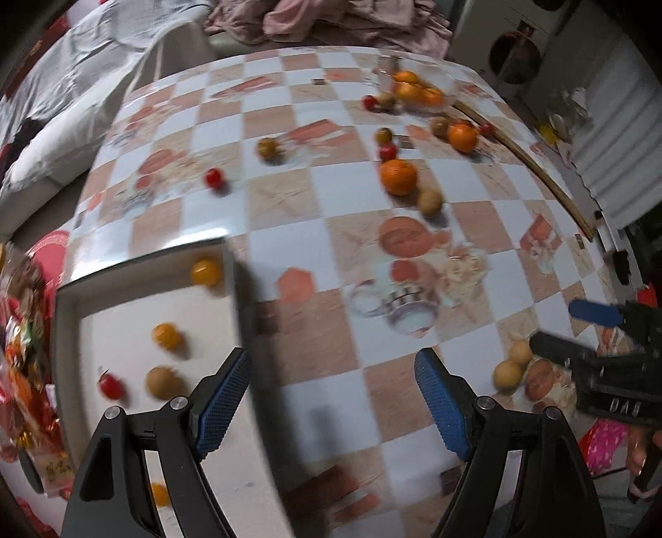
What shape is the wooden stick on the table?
It is long, thin and fairly straight.
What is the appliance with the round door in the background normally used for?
It is normally used for washing clothes.
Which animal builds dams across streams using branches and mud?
The beaver
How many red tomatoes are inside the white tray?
Just one
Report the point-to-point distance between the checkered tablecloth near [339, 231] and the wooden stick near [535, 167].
13.4 inches.
